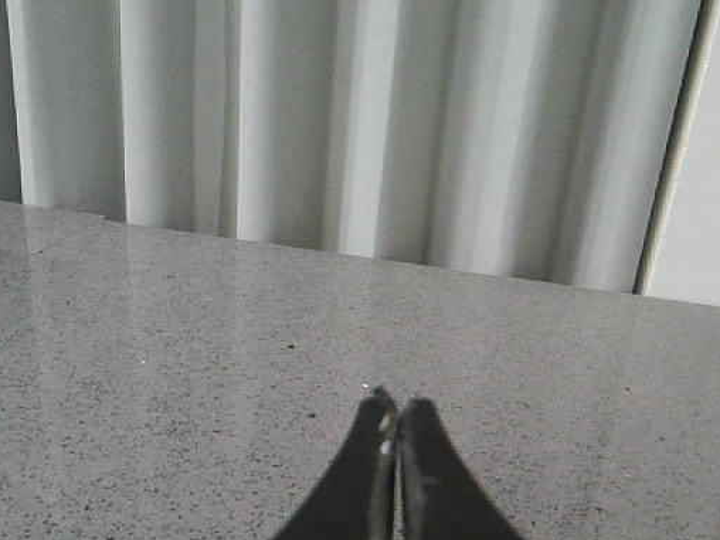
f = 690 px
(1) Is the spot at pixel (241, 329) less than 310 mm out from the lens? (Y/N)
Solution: N
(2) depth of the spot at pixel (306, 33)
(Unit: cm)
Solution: ~68.8 cm
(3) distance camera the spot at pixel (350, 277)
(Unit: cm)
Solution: ~67.3 cm
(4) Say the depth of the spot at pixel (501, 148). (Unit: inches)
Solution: ~26.3 in
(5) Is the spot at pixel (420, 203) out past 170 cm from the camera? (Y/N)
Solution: N
